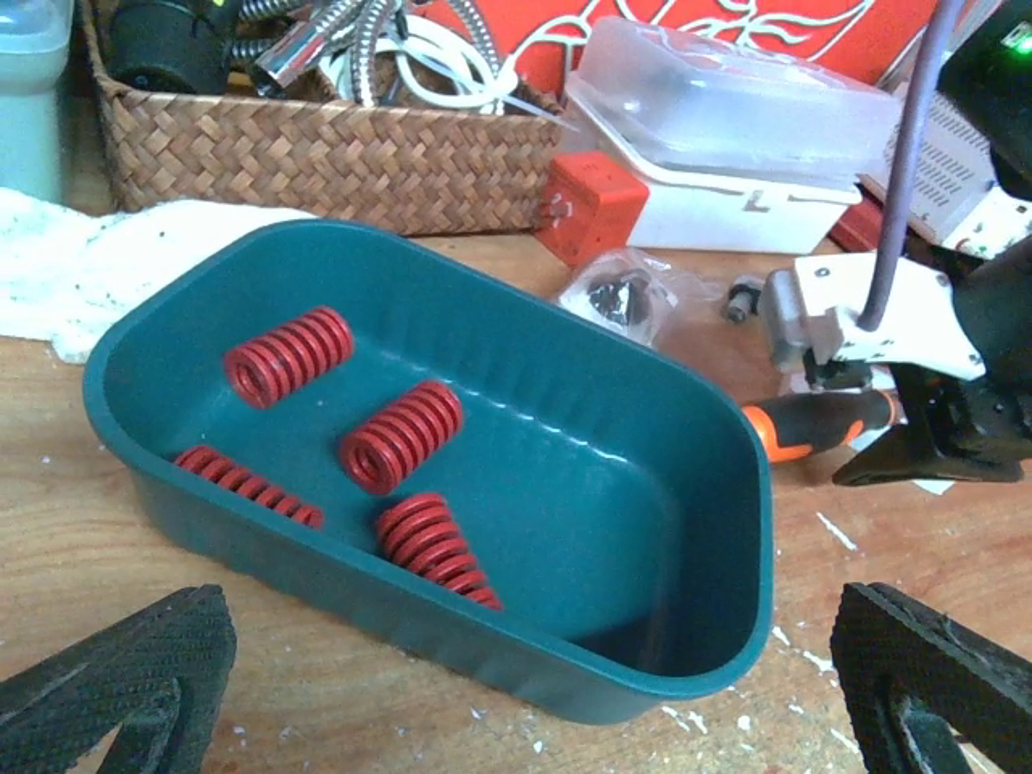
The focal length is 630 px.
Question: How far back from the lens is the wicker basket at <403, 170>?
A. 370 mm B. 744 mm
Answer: A

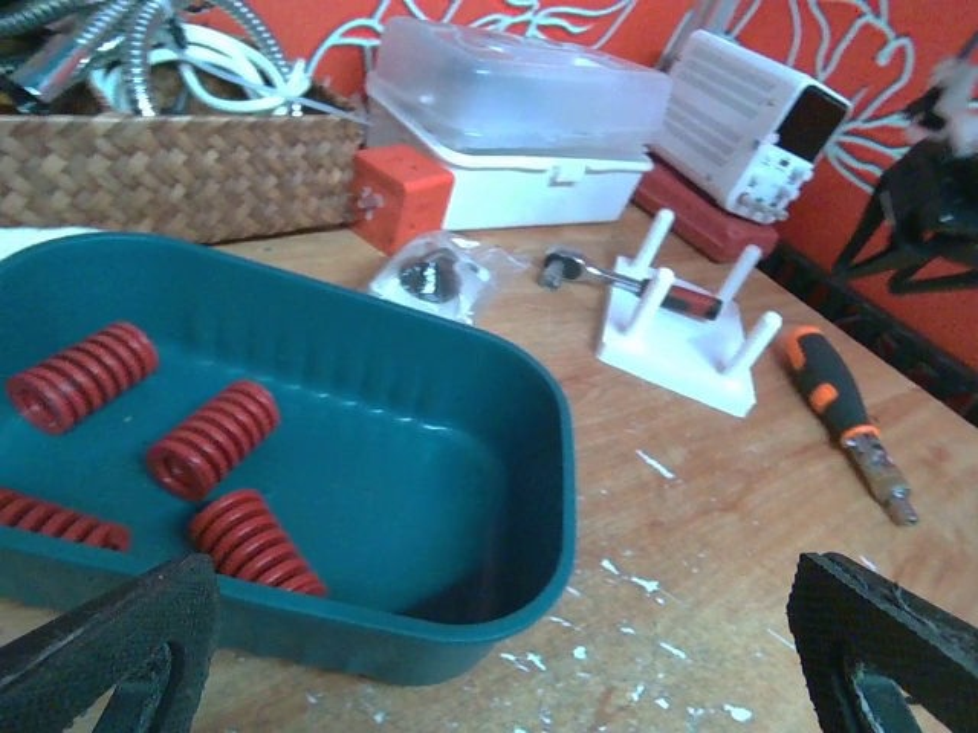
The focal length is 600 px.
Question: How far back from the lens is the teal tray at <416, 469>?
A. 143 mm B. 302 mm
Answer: B

